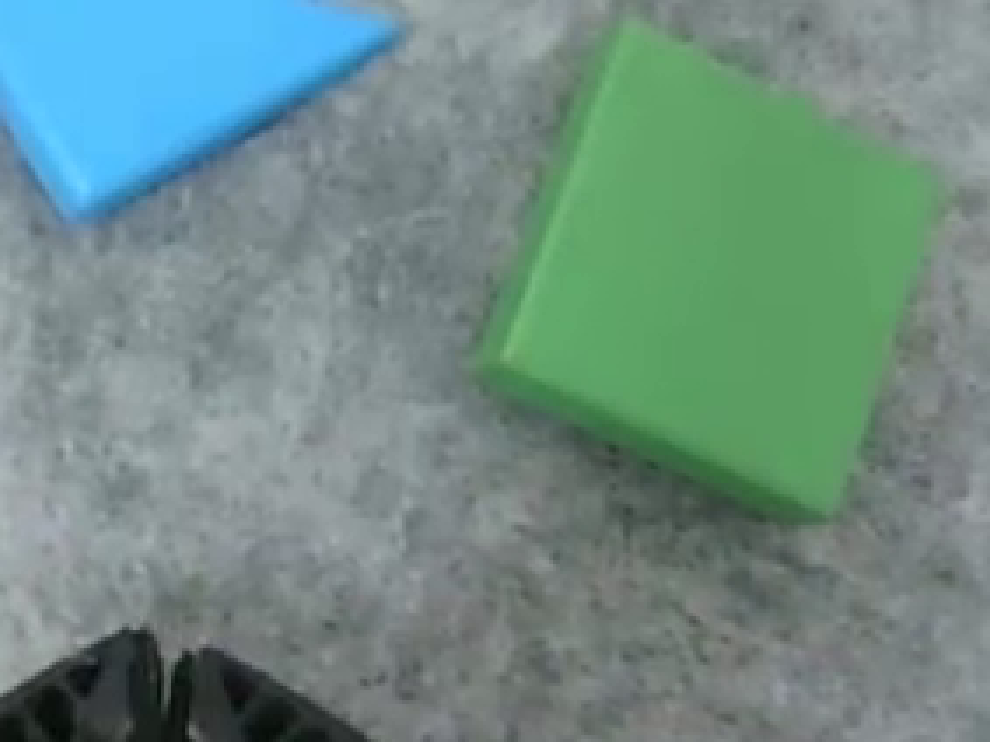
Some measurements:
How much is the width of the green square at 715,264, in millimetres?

around 36 millimetres

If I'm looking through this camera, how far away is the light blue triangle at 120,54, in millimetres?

around 137 millimetres

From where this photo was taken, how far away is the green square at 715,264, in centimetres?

around 14.4 centimetres

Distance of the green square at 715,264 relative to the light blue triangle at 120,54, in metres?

around 0.057 metres

